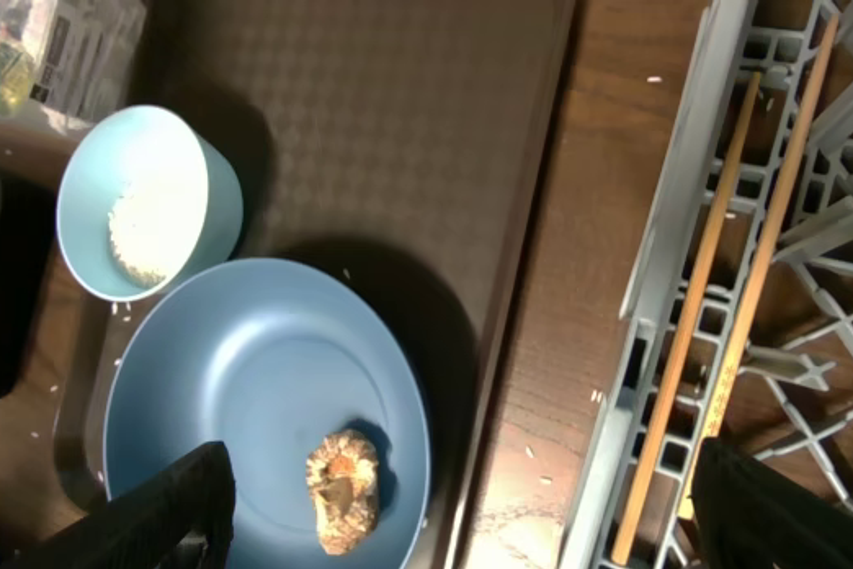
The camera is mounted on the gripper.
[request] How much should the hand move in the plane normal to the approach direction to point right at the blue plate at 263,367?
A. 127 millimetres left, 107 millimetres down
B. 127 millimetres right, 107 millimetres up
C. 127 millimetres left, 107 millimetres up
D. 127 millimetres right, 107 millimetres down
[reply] A
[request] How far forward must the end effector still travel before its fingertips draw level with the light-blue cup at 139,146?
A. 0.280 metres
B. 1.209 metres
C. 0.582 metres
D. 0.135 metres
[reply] A
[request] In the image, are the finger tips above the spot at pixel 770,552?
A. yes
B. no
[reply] A
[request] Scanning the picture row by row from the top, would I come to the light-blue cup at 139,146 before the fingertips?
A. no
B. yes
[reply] B
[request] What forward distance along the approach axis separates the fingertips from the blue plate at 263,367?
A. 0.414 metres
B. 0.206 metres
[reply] B
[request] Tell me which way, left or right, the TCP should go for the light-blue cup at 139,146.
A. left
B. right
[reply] A
